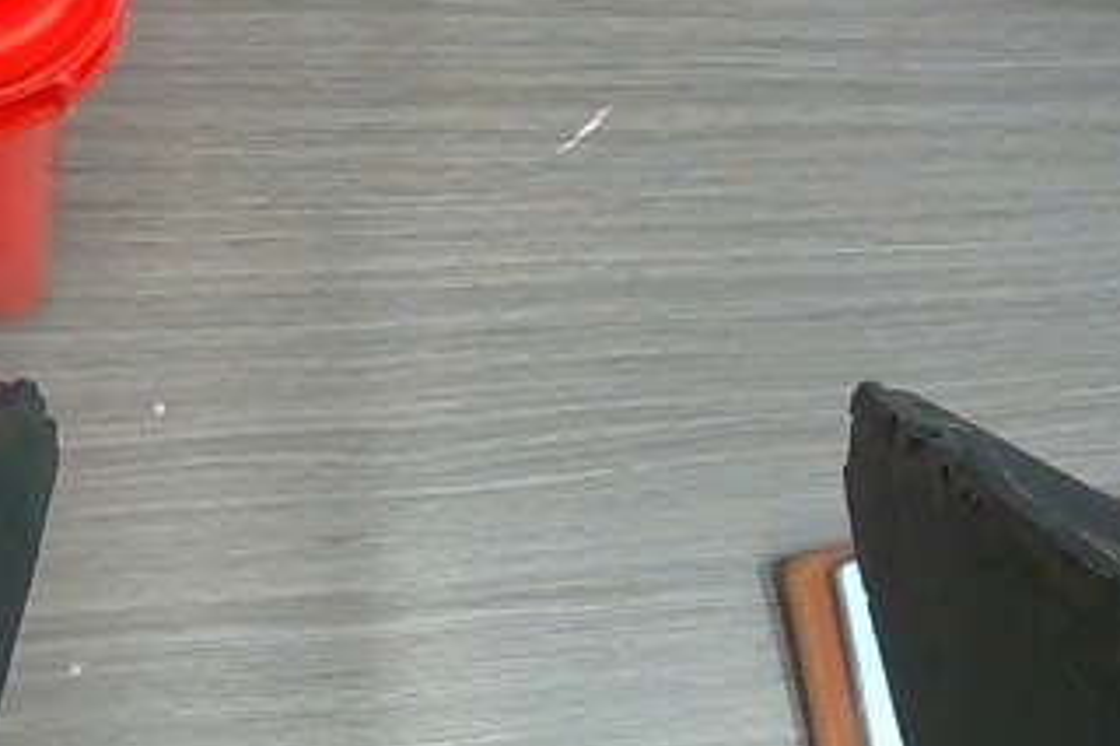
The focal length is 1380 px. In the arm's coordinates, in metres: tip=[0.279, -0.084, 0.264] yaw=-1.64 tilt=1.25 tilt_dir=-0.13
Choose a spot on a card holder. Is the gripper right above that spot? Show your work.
Card holder: at (810, 576)
Spot straight below the gripper: (284, 634)
Gap right in the image ≈ 0.152 m
Gap up in the image ≈ 0.019 m
Image right, in the arm's axes = (cos(yaw), sin(yaw)) = (cos(-1.64), sin(-1.64)) = (-0.069, -0.998)
Image up, in the arm's axes = (-sin(yaw), cos(yaw)) = (0.998, -0.069)
Move = gap right * image right + gap up * image up = 0.152 * (-0.069, -0.998) + 0.019 * (0.998, -0.069) = (0.008, -0.153) m
New position = tip + move = (0.279, -0.084) + (0.008, -0.153) = (0.287, -0.237) m
Length of the move = sqrt(0.008^2 + (-0.153)^2) = 0.153 m
Lined up (within 0.02 m)? 0.153 >= 0.02, so no
